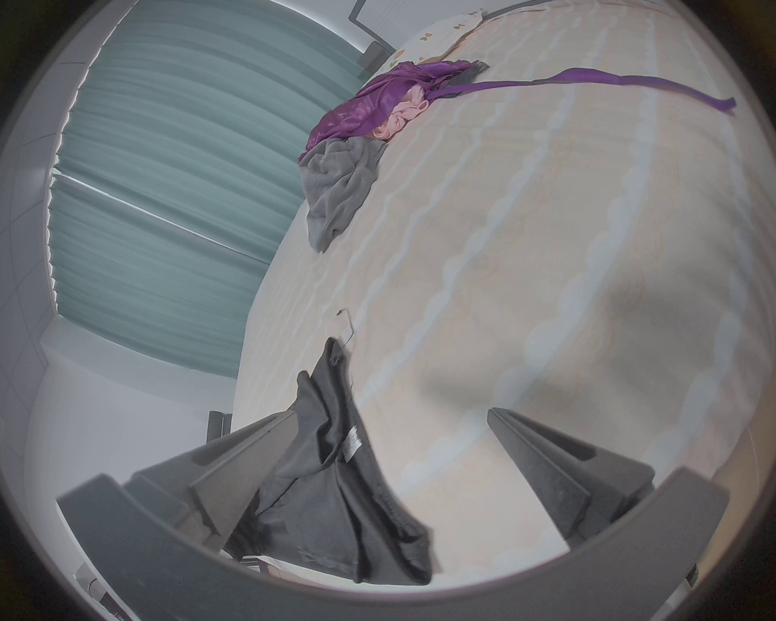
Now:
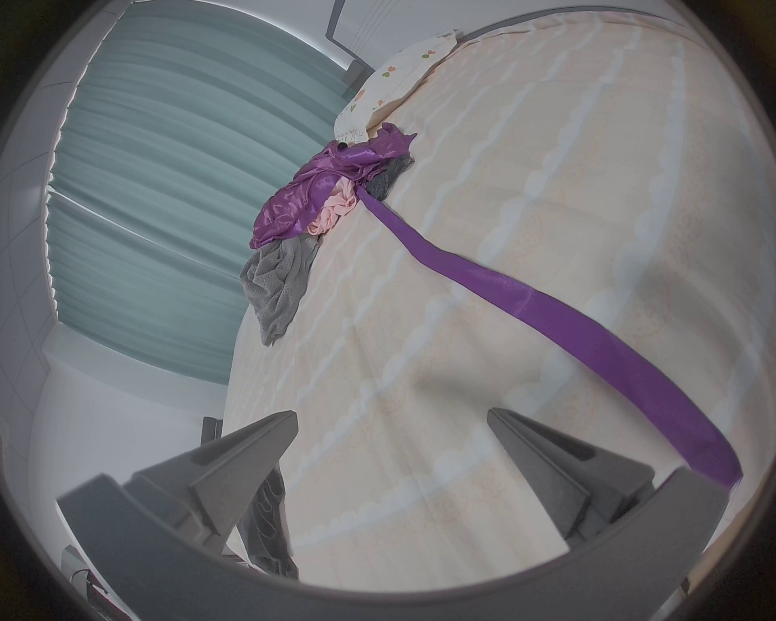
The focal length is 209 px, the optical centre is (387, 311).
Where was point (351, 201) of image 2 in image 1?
[422, 105]
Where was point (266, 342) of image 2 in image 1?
[319, 242]
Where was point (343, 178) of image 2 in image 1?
[415, 87]
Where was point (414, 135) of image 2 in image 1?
[476, 60]
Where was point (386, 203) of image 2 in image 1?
[474, 85]
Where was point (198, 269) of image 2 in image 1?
[208, 249]
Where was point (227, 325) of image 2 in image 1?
[236, 310]
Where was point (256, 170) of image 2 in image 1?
[274, 145]
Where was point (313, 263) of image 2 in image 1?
[381, 159]
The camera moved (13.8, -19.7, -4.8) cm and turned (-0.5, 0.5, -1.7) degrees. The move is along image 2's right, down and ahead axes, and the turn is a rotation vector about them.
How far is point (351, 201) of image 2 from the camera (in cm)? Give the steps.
In image 1: (422, 105)
Lens distortion: too large to triangulate
Depth by eye ~ 33.6 cm
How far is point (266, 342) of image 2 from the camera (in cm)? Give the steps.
In image 1: (319, 242)
Lens distortion: too large to triangulate
Depth by eye ~ 39.5 cm
